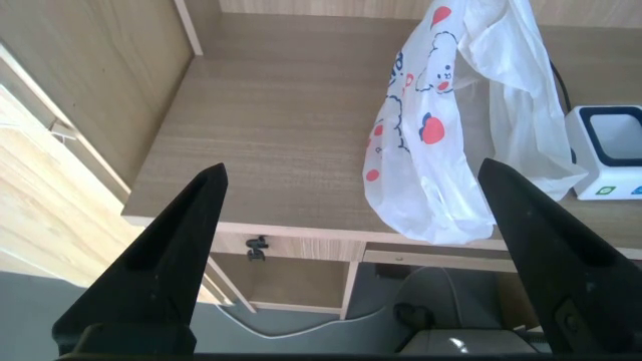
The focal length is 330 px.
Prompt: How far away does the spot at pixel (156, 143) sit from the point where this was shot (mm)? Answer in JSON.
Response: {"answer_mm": 474}

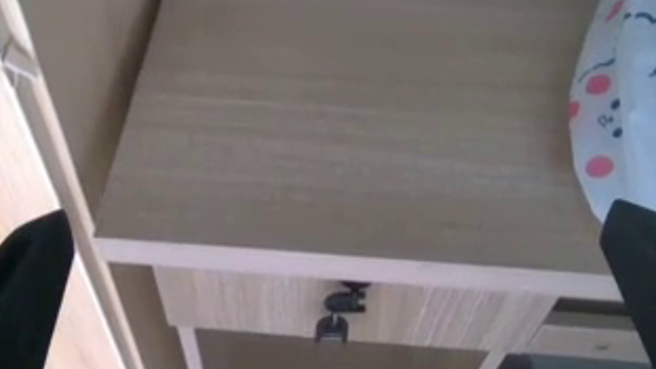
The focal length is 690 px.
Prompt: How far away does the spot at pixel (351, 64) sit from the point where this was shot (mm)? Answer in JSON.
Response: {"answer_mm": 546}

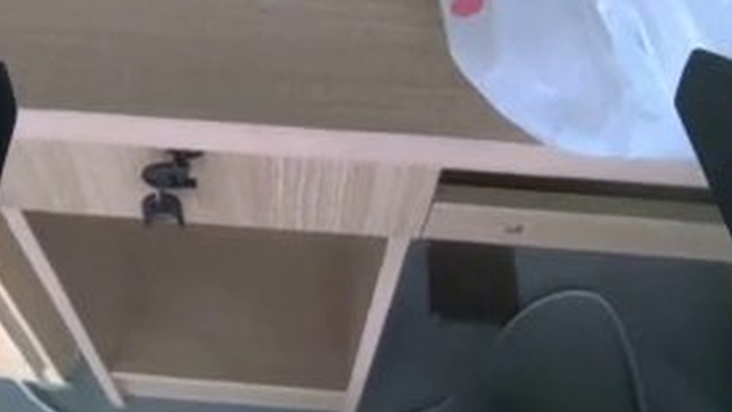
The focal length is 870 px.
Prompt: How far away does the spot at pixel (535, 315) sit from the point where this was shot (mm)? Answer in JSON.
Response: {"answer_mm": 1142}

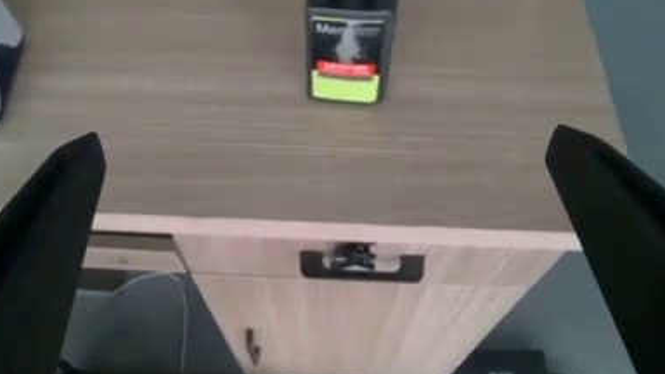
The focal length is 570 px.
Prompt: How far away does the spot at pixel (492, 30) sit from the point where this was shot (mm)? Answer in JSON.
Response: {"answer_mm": 523}

